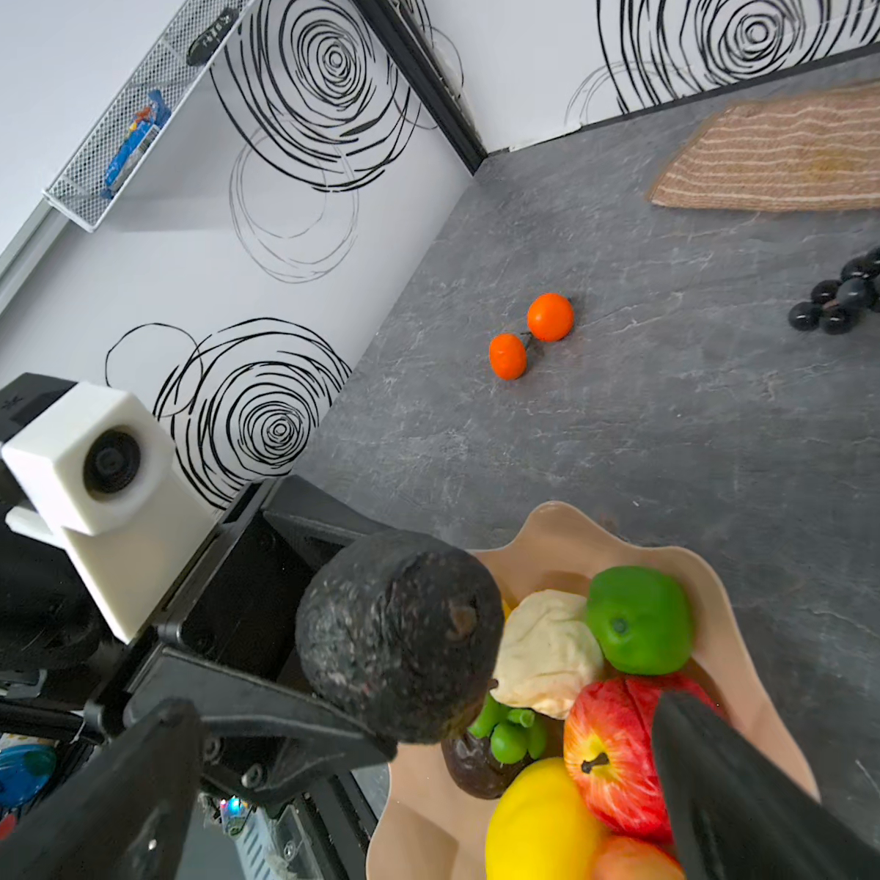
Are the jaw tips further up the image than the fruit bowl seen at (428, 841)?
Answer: Yes.
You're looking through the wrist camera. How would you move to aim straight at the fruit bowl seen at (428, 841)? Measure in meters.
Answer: 0.005 m to the right / 0.255 m down.
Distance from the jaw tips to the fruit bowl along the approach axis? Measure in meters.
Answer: 0.102 m.
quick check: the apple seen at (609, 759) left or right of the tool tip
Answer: Right.
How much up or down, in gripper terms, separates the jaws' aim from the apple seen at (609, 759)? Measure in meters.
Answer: 0.136 m down.
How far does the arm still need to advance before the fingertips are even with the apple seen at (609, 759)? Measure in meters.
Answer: 0.076 m.
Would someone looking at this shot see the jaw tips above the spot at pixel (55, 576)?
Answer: No.
